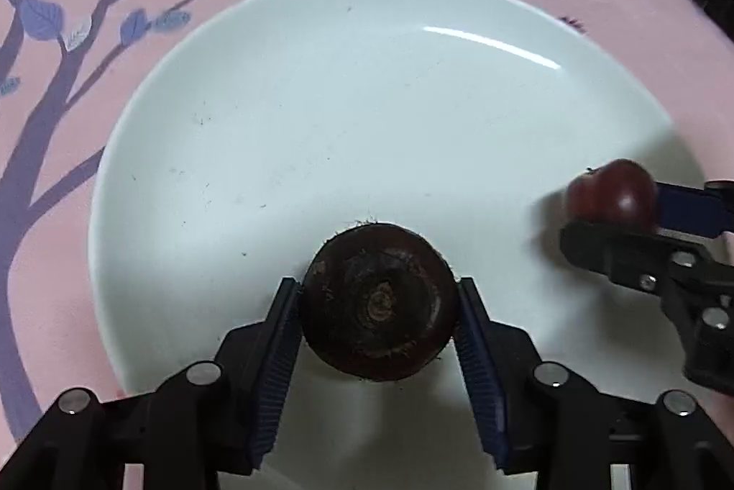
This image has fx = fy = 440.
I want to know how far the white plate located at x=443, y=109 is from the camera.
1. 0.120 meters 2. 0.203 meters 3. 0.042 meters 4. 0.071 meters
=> 2
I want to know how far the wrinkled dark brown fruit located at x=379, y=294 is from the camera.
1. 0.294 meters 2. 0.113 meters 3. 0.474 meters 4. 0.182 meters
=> 2
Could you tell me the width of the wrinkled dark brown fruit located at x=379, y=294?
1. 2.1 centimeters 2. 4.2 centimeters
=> 2
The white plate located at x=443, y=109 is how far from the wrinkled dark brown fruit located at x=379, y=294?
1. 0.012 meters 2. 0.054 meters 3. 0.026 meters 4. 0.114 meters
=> 4
